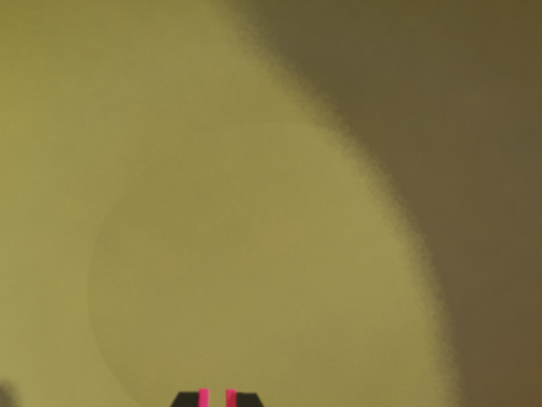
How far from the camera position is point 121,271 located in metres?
0.15

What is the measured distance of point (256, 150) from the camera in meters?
0.15

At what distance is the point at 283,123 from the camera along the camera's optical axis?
146 mm

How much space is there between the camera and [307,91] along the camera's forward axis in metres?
0.14

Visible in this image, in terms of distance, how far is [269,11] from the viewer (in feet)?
0.43

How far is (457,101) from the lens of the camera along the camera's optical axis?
0.14 meters

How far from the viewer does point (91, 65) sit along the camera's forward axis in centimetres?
13.3

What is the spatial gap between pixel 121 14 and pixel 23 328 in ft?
0.23

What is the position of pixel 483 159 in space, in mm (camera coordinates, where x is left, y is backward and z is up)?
(-42, -150, 9)

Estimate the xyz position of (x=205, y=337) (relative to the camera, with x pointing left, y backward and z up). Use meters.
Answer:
(0.014, -0.161, -0.029)

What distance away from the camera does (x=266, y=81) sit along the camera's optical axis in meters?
0.14

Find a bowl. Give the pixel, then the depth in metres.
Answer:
(229,172), 0.149 metres

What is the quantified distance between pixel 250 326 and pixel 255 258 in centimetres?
1.6
